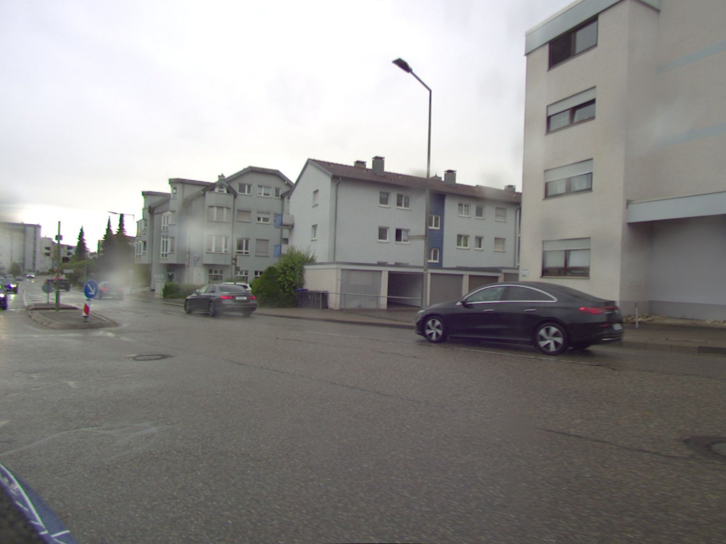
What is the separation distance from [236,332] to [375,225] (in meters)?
21.6

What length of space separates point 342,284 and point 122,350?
45.6 ft

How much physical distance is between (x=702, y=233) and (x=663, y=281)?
82.3 inches

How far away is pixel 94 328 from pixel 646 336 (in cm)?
1473

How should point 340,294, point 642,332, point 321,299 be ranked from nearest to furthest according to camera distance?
1. point 642,332
2. point 340,294
3. point 321,299

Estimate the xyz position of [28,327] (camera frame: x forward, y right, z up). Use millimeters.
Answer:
(15351, -10989, -1763)

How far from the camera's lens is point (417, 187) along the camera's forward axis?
35.2 metres

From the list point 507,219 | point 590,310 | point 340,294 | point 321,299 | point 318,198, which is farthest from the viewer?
point 507,219

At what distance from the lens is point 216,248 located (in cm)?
4493

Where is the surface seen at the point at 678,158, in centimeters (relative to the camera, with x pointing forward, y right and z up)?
(1594, 1143, 401)

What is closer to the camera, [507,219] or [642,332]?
[642,332]

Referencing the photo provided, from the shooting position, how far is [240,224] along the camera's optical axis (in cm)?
4702

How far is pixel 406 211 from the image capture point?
115 ft

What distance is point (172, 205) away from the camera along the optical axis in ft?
163

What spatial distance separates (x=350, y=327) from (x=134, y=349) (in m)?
6.89

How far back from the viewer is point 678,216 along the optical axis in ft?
47.3

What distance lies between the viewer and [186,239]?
49.8 metres

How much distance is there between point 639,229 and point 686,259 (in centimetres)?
184

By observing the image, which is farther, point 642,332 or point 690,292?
point 690,292

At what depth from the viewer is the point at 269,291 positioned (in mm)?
27310

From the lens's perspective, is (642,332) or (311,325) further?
(311,325)

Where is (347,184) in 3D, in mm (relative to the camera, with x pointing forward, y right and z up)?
(32963, -1091, 6196)

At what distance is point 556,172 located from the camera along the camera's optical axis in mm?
18794
